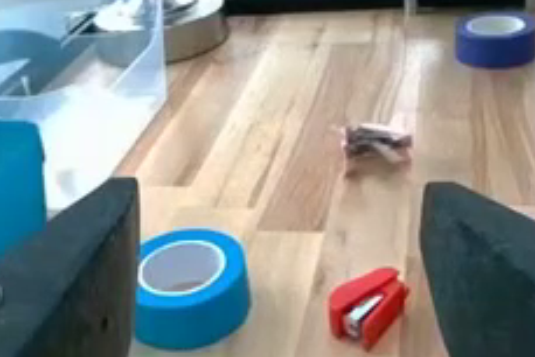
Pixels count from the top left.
(1) Supposing the image were spun a quarter turn four times, would the red stapler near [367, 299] lie to the left or right of the blue tape roll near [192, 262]?
Solution: right
(2) Which way should the camera pan to push the red stapler out of the frame as quickly as possible: right or left?
Solution: left
